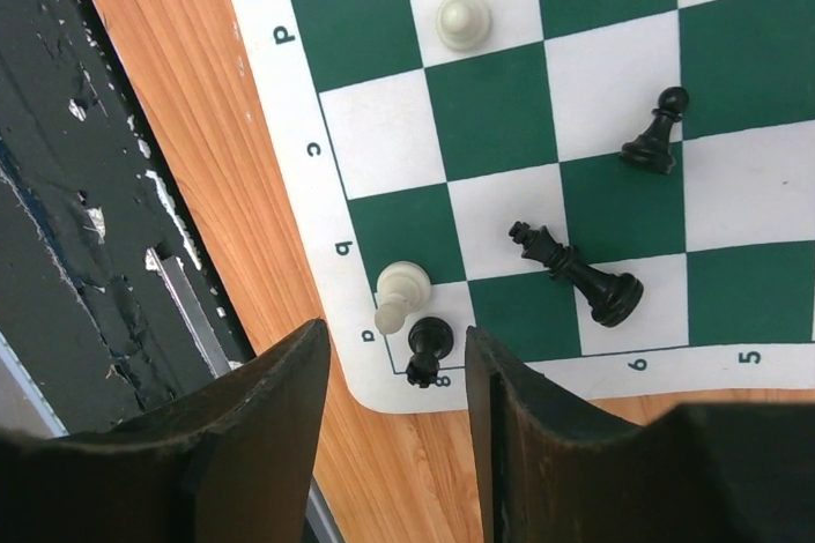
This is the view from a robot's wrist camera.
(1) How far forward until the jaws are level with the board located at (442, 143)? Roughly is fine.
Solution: 2 inches
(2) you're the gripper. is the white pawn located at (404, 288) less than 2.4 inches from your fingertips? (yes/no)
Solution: Yes
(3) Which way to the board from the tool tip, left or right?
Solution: Right
